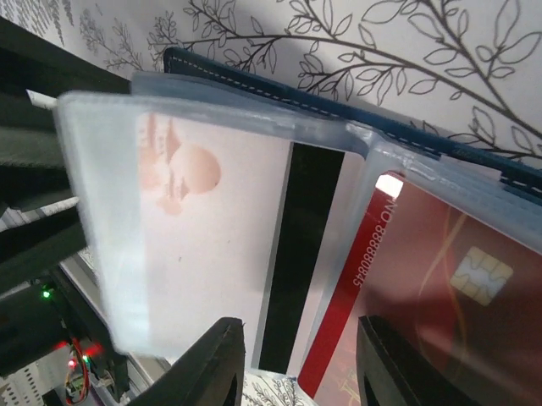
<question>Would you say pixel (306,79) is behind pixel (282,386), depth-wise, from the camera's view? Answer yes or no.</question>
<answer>no</answer>
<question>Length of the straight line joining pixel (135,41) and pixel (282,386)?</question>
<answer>14.9 cm</answer>
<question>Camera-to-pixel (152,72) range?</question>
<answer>11.6 cm</answer>
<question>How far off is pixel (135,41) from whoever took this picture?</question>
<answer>14.3 cm</answer>
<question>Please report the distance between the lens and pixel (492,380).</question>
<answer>7.4 cm</answer>
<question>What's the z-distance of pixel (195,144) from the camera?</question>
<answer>9.1 cm</answer>
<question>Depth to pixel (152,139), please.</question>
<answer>9.2 cm</answer>
